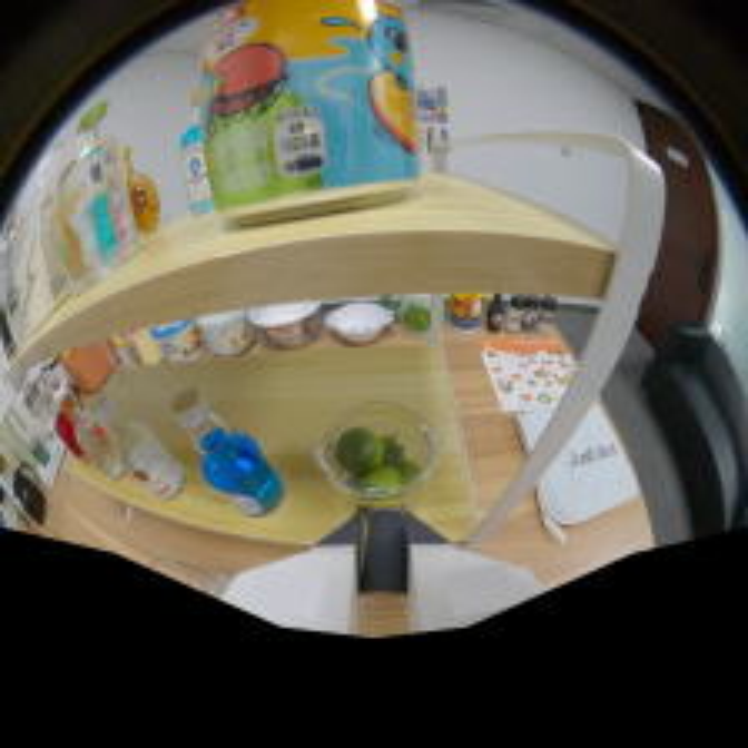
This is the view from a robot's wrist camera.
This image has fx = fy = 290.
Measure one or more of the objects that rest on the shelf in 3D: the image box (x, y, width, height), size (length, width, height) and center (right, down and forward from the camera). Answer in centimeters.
1. blue liquid bottle: [170, 387, 114, 131], [3.5, 2.8, 9.9], [-7.8, 5.3, 14.7] cm

